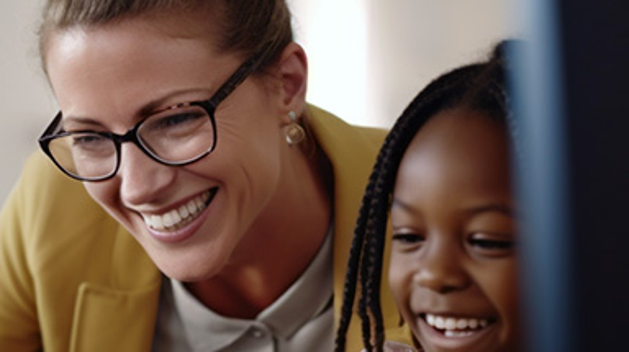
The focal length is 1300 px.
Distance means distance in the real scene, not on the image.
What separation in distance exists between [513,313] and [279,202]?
538mm

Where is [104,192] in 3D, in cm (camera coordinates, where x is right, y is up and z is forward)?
(-20, -2, 125)

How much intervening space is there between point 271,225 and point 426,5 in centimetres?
435

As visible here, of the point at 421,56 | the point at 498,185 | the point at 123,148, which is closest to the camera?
the point at 498,185

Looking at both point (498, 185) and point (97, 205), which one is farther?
point (97, 205)

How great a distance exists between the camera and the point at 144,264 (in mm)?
1406

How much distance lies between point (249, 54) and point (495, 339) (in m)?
0.52

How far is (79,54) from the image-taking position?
47.8 inches

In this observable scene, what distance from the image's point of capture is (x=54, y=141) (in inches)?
50.7

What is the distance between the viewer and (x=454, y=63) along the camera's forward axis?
42.1 inches

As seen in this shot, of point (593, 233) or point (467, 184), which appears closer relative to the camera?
point (593, 233)

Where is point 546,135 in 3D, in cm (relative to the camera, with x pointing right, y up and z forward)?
(9, 2, 52)

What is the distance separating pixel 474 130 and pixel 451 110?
41 mm

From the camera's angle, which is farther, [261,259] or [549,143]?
[261,259]

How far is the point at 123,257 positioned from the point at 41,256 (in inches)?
3.5

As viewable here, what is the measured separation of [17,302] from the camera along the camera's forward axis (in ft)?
4.61

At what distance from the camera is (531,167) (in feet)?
1.73

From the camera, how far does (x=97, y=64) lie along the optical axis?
1.19 m

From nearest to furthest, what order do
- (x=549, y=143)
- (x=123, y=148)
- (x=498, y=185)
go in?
1. (x=549, y=143)
2. (x=498, y=185)
3. (x=123, y=148)

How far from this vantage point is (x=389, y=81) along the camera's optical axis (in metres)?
5.38

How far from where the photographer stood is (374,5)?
540cm

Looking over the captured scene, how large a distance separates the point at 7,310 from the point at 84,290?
0.10 metres

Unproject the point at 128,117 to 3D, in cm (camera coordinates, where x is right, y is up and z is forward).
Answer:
(-17, 5, 119)
